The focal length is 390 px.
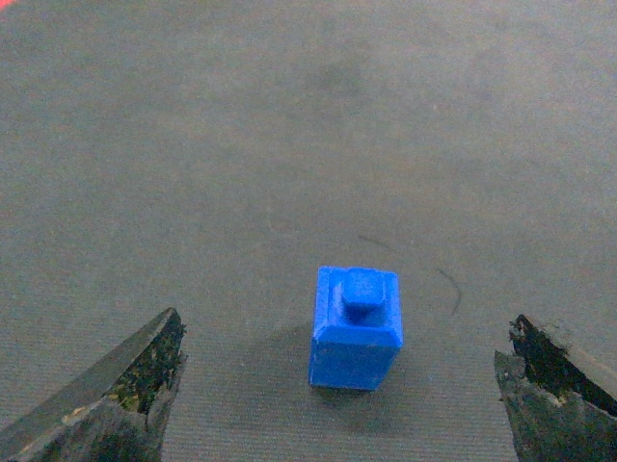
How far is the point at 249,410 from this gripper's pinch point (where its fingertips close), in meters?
0.168

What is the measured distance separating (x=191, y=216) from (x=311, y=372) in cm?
18.4

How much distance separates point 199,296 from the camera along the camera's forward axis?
0.289m

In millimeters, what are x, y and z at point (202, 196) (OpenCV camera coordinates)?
(-106, -41, 360)

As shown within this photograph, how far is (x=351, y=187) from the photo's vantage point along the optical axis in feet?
1.254

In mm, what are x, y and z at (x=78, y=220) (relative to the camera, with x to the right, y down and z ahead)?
(-204, -17, 331)

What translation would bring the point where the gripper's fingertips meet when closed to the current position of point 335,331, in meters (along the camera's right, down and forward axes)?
(0.000, 0.023, 0.096)

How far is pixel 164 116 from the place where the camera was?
446 millimetres

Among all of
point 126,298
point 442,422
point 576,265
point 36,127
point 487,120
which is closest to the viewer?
point 442,422

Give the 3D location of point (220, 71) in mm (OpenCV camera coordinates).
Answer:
(-132, -231, 527)

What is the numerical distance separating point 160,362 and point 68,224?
30.0cm

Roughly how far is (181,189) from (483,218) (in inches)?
11.17

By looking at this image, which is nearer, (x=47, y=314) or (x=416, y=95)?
(x=47, y=314)

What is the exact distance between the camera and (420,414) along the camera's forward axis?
9.55 inches

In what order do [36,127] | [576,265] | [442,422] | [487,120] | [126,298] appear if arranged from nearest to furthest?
[442,422]
[126,298]
[576,265]
[36,127]
[487,120]

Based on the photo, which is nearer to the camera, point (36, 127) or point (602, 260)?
point (602, 260)

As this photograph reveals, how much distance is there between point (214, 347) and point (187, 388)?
30mm

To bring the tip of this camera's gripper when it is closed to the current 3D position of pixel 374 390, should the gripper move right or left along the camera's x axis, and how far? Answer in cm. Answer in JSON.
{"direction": "right", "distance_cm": 2.7}

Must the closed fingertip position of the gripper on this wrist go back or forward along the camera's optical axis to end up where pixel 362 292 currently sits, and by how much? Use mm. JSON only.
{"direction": "forward", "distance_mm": 93}

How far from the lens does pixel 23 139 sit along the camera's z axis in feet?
1.321

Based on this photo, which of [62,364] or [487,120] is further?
[487,120]

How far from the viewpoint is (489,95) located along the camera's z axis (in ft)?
1.745

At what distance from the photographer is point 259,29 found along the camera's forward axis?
0.633 meters

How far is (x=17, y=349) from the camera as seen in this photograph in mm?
255

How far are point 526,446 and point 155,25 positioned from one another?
72.7 cm

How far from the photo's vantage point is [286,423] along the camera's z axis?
23.5cm

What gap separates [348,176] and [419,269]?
0.417 feet
